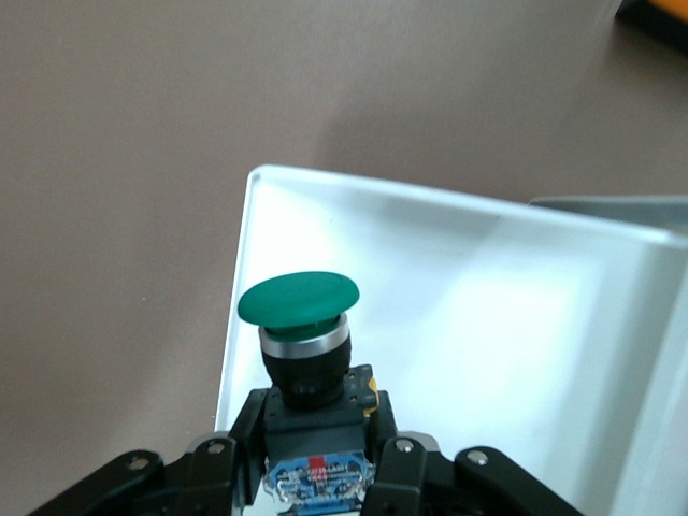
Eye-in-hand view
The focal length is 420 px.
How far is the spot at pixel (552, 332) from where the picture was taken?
About 0.242 meters.

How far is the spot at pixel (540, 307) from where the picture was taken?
About 0.239 meters.

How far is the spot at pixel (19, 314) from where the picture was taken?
About 0.319 meters.

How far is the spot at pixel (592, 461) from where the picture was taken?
About 0.257 meters.

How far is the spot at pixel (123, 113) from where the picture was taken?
About 0.292 meters.

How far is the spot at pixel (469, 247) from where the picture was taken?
About 0.235 meters.

